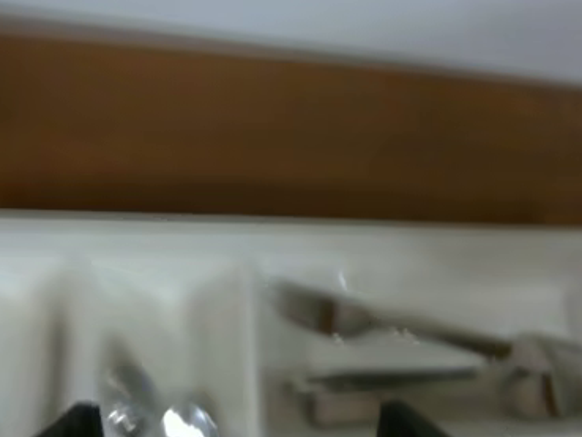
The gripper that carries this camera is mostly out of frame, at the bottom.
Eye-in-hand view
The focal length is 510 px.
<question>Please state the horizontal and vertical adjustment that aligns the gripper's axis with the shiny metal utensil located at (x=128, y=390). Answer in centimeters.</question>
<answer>Left by 6 centimeters, then down by 11 centimeters.</answer>
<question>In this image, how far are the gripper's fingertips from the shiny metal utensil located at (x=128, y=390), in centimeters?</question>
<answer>Roughly 19 centimeters.</answer>
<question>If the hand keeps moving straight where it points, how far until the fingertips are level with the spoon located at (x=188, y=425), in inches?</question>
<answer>Roughly 5 inches.</answer>
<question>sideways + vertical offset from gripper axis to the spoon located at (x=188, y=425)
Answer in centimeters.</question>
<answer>Left by 3 centimeters, then down by 14 centimeters.</answer>
